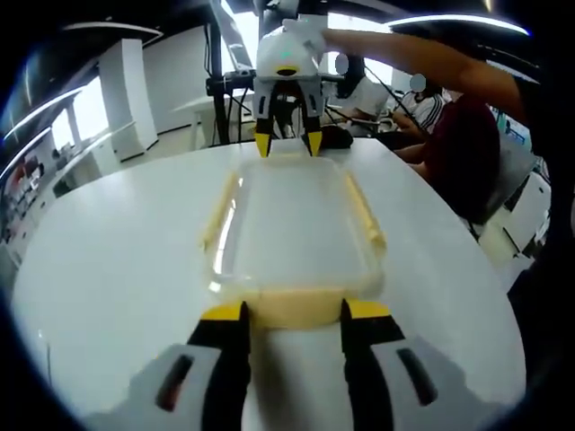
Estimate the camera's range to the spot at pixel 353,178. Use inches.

9.6

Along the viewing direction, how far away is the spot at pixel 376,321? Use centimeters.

7.5

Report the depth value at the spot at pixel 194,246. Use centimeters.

16.3

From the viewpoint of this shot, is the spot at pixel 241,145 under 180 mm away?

no

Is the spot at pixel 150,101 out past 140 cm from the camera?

yes

